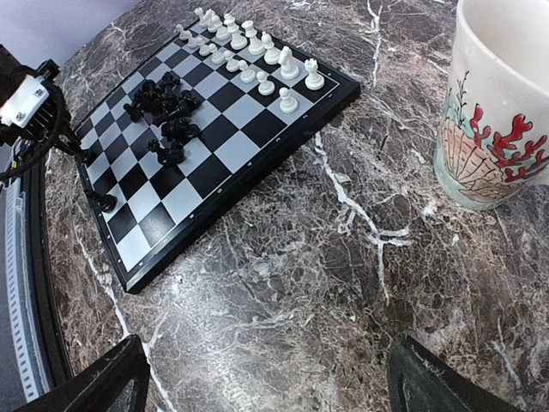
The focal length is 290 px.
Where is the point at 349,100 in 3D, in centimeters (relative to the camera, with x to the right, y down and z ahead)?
(7.6, -9.7, 25.1)

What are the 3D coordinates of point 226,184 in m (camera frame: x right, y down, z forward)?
(-0.034, -0.018, 0.242)

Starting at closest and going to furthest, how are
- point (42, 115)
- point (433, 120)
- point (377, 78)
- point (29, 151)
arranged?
point (42, 115) → point (433, 120) → point (377, 78) → point (29, 151)

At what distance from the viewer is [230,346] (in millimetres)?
208

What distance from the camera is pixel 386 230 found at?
0.206 metres

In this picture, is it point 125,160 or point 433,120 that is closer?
point 433,120

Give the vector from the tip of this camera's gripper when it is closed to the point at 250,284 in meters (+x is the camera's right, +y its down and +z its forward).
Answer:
(-0.012, 0.008, 0.128)

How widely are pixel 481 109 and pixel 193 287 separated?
0.235m

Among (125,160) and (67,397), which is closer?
(67,397)

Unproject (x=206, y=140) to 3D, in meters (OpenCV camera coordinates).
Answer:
(-0.056, -0.062, 0.266)

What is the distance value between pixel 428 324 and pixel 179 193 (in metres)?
0.226

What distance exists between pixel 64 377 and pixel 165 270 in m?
0.190

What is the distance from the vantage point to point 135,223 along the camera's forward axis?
0.256m

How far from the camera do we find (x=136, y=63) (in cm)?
40.1

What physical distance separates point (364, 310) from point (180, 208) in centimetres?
17.0

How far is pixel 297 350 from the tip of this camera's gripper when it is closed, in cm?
11.4

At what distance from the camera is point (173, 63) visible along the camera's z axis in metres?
0.336

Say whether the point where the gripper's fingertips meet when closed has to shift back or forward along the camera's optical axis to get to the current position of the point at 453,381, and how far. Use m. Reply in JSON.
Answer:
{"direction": "back", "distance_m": 0.036}

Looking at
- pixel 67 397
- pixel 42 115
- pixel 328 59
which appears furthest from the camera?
pixel 328 59

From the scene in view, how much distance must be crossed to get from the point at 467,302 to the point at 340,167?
0.146 m

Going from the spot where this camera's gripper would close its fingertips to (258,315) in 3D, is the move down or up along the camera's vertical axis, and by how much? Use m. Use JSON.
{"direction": "down", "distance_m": 0.030}

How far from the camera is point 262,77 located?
0.820ft

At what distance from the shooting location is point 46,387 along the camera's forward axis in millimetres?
234

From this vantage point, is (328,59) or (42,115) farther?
(328,59)

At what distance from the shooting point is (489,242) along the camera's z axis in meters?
0.177

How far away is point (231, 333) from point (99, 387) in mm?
157

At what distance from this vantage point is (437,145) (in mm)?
190
